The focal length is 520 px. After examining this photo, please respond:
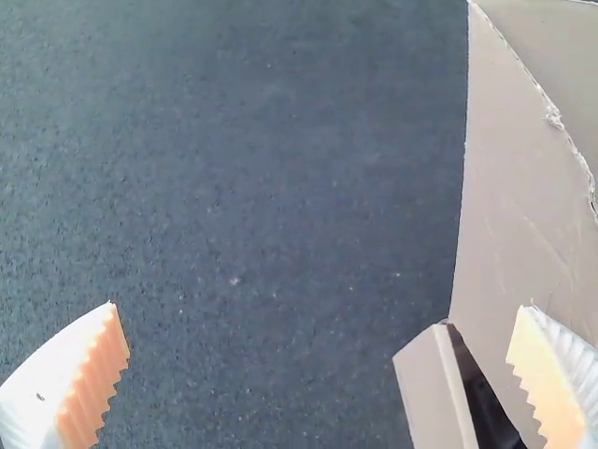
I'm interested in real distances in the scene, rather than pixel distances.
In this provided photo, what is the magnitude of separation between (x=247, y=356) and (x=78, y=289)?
11.2cm

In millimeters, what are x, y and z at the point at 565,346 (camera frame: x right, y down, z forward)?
(57, 26, 106)

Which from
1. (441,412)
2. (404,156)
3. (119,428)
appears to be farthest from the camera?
(404,156)

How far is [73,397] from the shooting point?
91 millimetres

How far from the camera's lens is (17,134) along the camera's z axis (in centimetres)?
32.0

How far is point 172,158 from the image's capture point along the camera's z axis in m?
0.320

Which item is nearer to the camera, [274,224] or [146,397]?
[146,397]

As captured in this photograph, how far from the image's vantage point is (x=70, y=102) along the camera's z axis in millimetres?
333

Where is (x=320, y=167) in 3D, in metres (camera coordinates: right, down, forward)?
(-0.001, -0.041, 0.325)

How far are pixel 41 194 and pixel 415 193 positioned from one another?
0.251 meters

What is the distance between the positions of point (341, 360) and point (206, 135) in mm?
168

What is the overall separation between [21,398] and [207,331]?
194mm

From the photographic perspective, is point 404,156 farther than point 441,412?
Yes

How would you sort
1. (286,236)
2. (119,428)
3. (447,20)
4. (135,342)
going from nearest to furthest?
(119,428) → (135,342) → (286,236) → (447,20)

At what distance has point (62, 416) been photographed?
3.32 inches

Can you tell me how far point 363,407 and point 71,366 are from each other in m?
0.199

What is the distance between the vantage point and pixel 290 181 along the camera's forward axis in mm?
319

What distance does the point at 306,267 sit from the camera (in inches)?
11.72

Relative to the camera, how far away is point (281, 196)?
0.314m

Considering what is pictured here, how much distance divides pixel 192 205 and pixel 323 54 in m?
0.151

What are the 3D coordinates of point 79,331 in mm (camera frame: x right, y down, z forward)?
(-58, 23, 109)

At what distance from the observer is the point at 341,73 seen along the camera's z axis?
35.8 cm

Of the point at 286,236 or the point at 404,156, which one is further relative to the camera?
the point at 404,156
